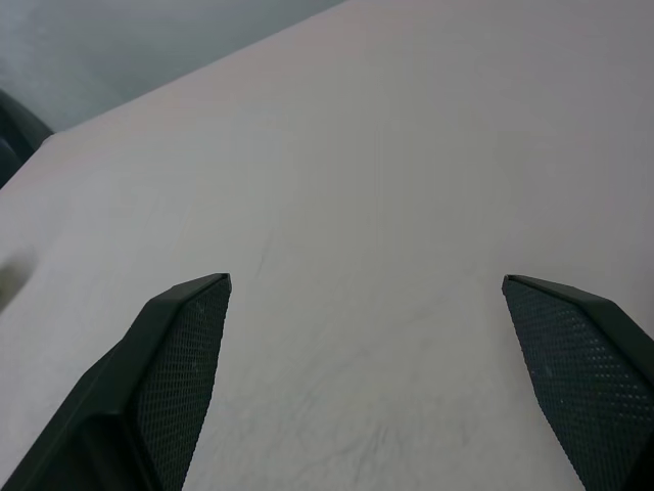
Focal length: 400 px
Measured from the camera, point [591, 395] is 2.7 inches away.
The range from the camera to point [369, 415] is 6.7 inches.
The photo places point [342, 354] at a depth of 7.6 inches.
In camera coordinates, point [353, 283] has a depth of 8.6 inches.
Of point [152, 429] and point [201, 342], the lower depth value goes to point [152, 429].
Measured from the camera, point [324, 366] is 7.6 inches away.
